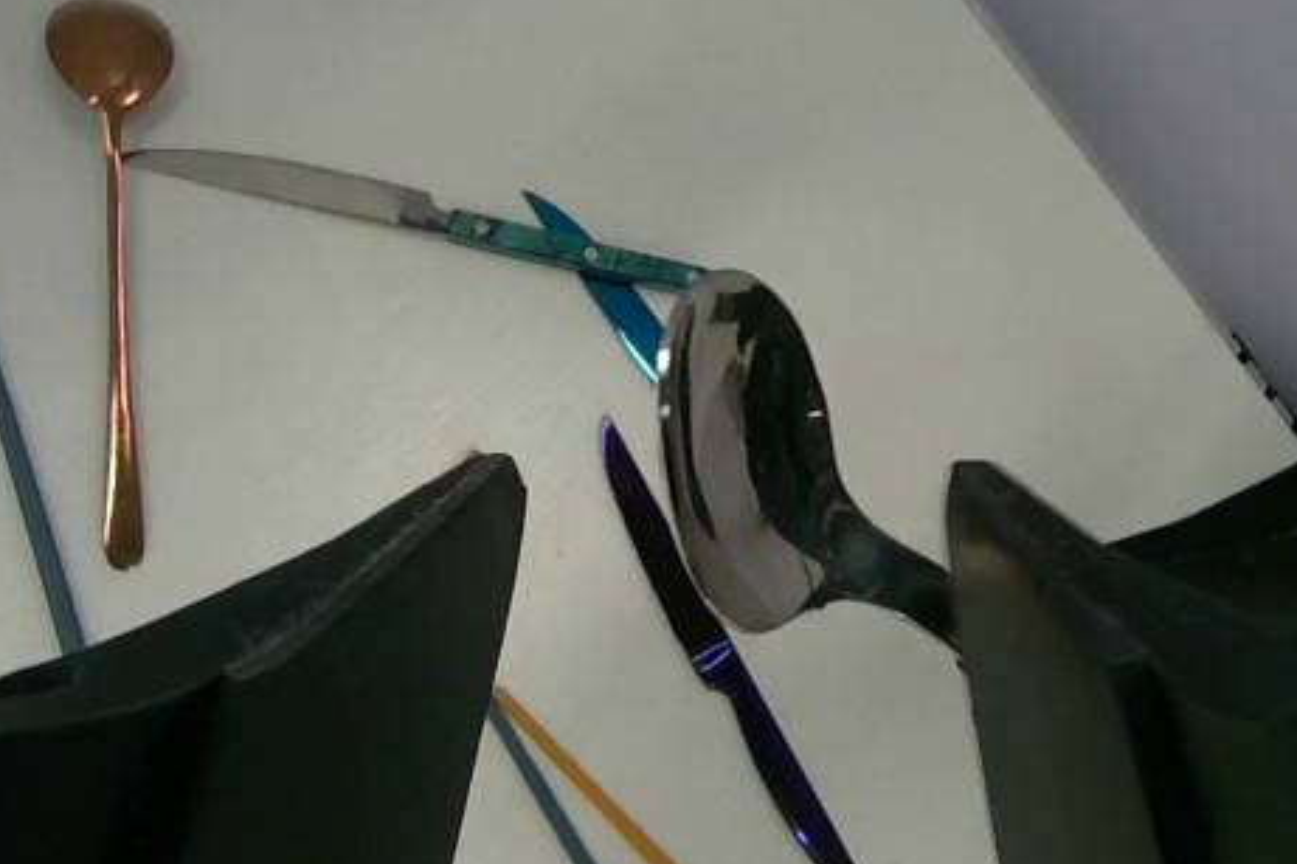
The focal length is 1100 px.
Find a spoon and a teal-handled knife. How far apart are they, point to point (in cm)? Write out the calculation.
Spoon: at (777, 541), depth ≈ 15.9 cm
Teal-handled knife: at (305, 184), depth ≈ 41.2 cm
Gap in the image plane ≈ 19.9 cm
Depth gap = 41.2 - 15.9 = 25.3 cm
Total distance = √(gap in the image plane² + depth gap²) = √(19.9² + 25.3²) = 32.2 cm
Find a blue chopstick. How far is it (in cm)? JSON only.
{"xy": [60, 603], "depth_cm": 34.0}
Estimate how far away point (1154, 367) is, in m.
0.621
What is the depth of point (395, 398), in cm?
41.0
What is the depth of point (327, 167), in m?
0.420
